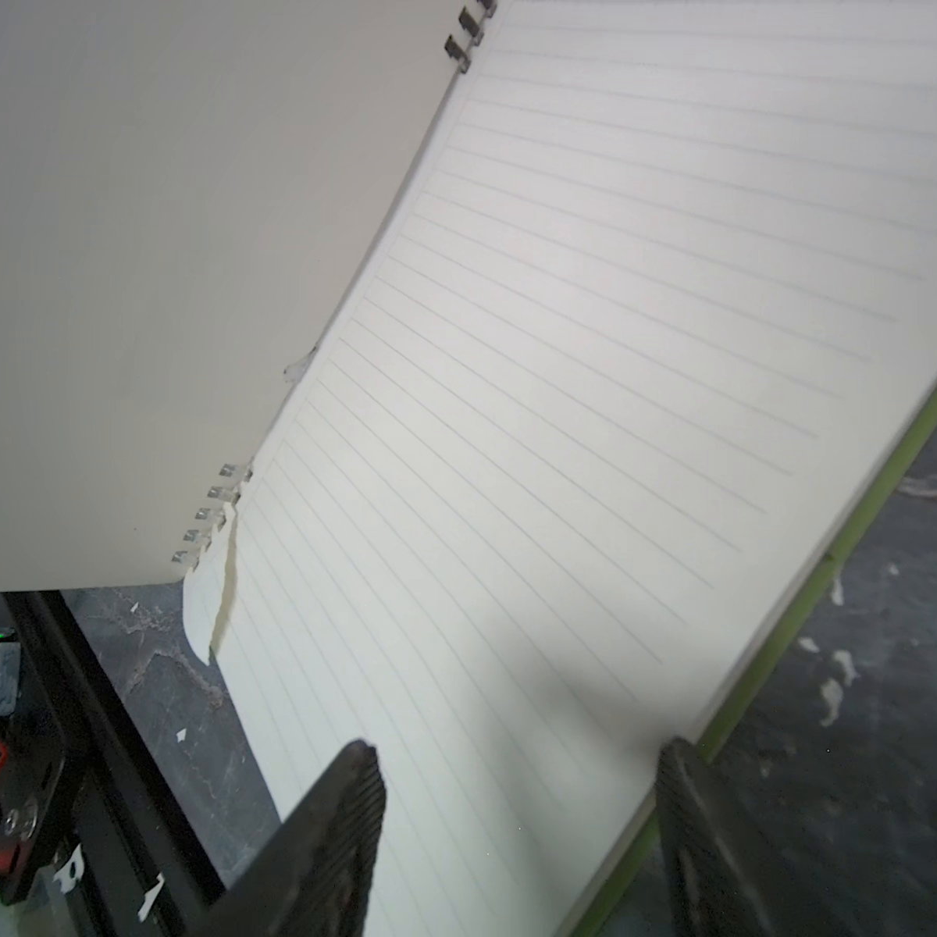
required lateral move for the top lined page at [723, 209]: Right.
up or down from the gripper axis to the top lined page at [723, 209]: Up.
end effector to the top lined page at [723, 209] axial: 7.2 cm.
